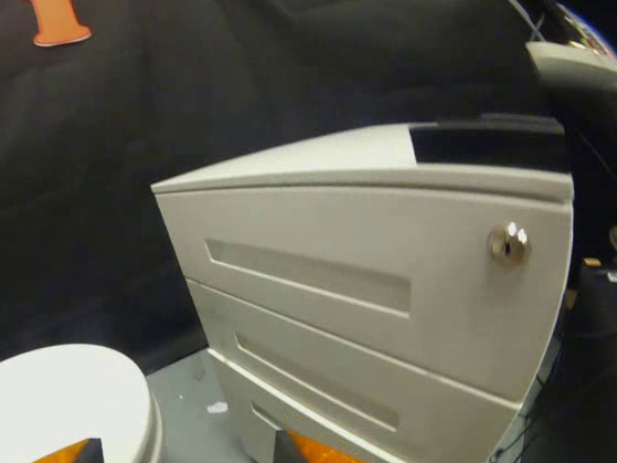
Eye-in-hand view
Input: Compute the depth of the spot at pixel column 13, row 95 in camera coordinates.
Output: approximately 0.662 meters
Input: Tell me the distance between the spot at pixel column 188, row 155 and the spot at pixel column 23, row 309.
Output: approximately 0.762 meters
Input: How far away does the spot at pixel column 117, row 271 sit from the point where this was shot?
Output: approximately 0.981 meters
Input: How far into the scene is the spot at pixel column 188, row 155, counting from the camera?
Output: approximately 1.057 meters
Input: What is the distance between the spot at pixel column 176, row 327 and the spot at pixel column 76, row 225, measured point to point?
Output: approximately 0.574 meters
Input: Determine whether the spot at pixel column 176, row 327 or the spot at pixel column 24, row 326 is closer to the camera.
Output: the spot at pixel column 24, row 326
